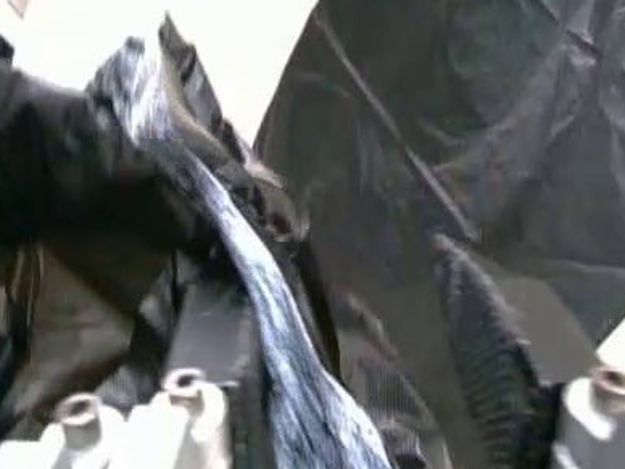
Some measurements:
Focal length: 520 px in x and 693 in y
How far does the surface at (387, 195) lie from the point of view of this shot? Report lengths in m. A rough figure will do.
0.43 metres
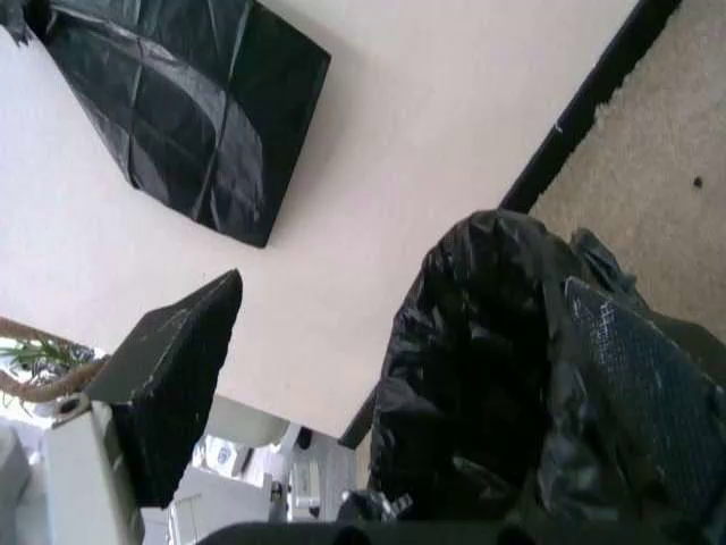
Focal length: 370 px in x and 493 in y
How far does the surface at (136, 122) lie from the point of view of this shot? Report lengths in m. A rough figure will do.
0.54 metres
